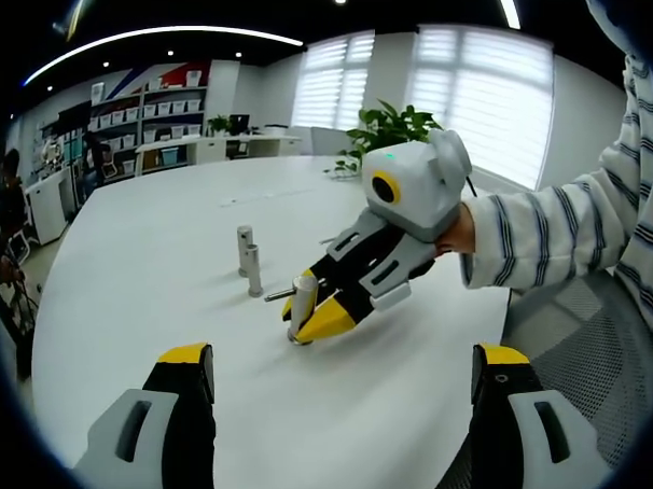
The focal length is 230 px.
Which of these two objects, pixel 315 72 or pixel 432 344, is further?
pixel 315 72

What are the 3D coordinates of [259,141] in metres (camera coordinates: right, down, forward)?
(-1.097, -1.651, 3.304)

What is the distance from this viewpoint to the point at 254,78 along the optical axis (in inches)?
166.74

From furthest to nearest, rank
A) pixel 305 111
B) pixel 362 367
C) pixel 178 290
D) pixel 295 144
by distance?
1. pixel 305 111
2. pixel 295 144
3. pixel 178 290
4. pixel 362 367

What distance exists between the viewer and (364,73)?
257.2 centimetres

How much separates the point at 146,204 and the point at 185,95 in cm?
485.1

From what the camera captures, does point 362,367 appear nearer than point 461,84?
Yes

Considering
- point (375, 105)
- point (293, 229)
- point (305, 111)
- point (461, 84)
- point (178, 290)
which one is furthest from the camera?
point (305, 111)

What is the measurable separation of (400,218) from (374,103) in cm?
307.5

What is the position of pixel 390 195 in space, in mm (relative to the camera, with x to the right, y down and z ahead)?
(47, -36, 160)

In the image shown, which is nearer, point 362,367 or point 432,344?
point 362,367

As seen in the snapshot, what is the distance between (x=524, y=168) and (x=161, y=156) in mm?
5777

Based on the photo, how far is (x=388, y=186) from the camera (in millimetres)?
156

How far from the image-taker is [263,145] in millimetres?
3222

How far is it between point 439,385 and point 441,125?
264.9 cm

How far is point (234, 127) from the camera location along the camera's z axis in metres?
3.059

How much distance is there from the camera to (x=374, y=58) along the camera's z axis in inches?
92.06

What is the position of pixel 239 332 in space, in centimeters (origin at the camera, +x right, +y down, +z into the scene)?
(-8.9, 8.8, 20.8)

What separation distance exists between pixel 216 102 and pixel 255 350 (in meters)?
5.414

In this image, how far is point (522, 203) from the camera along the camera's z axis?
0.164 metres

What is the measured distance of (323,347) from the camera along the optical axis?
20.7 centimetres

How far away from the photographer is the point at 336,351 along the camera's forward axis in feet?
0.671

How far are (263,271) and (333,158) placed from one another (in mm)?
1200
